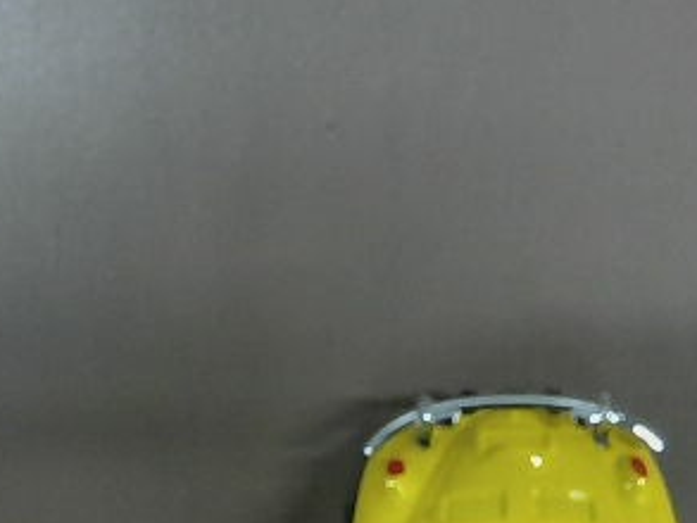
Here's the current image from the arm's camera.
(1) Let me know the depth of the surface at column 101, row 215.
Options: 40 in | 12 in | 22 in | 6 in
Solution: 6 in
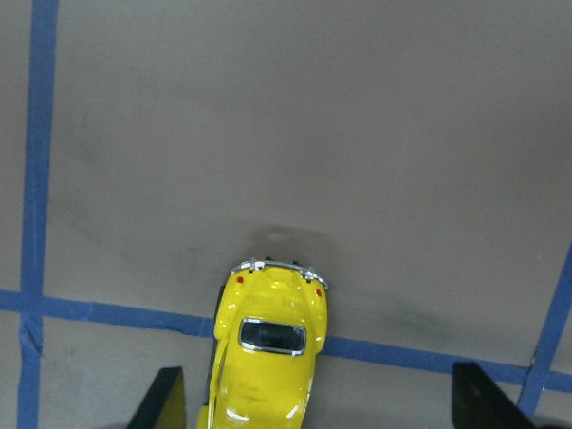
(2) Let me know the depth of the surface at column 341, row 32.
Options: 7 in | 3 in
Solution: 7 in
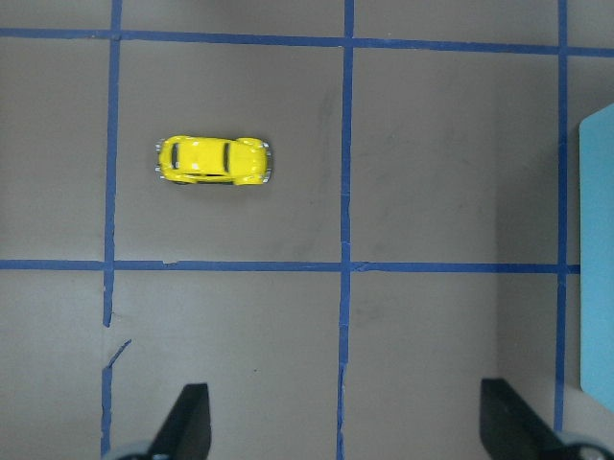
(3) Let me know the depth of the surface at column 239, row 363.
Options: 27 in | 18 in
Solution: 18 in
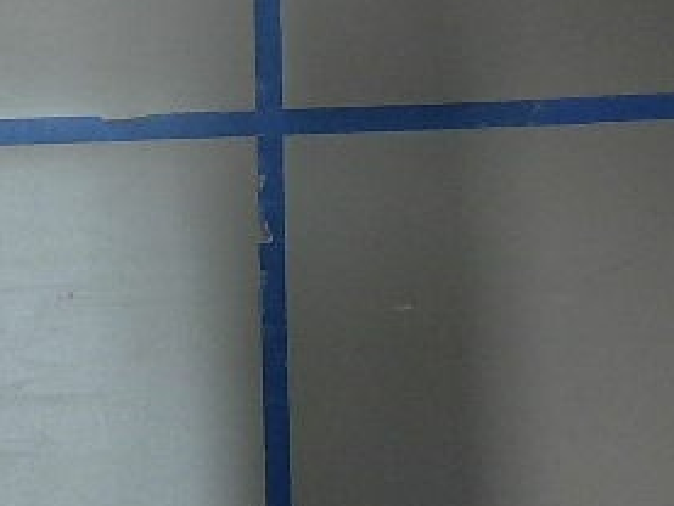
(4) Let me know the depth of the surface at column 628, row 113.
Options: 10 in | 17 in
Solution: 17 in
